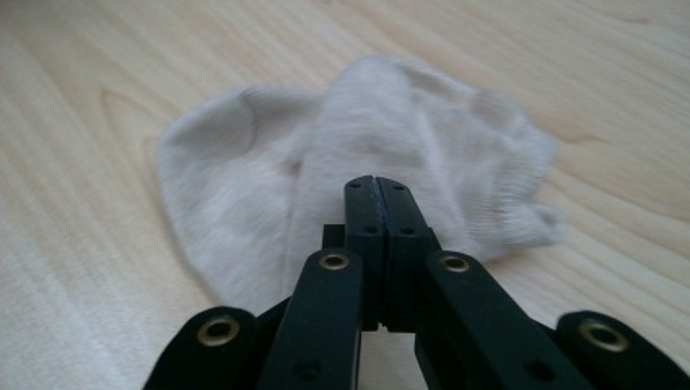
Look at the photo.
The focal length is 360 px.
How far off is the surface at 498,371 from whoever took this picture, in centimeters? 4.6 cm
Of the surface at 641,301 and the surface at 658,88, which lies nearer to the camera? The surface at 641,301
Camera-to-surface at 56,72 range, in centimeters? 14.0 cm
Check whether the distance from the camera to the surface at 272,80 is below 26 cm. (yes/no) Yes
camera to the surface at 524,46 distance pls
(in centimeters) 16.7 cm
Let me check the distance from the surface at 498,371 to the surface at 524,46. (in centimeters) 16.7 cm
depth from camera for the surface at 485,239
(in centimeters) 9.6 cm
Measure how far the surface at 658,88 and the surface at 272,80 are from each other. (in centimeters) 17.3 cm
